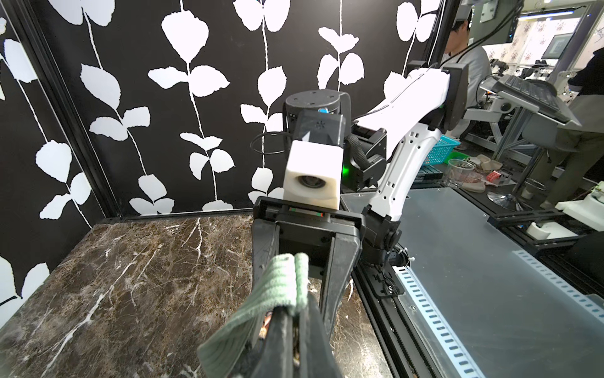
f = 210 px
> From the camera, how far is the point at (427, 190)?
878 millimeters
> Find the depth of the point at (342, 346).
399 millimeters
> quick check: the point at (396, 279) or the point at (202, 157) closer to cam?
The point at (396, 279)
> Measure how far the point at (365, 320) and the point at (165, 327) are from each other.
400 millimeters
> How far is the point at (202, 157) located from the point at (396, 279)?
651 millimeters
> In terms of depth, which comes first from the camera: the point at (187, 222) or the point at (365, 320)?
The point at (365, 320)
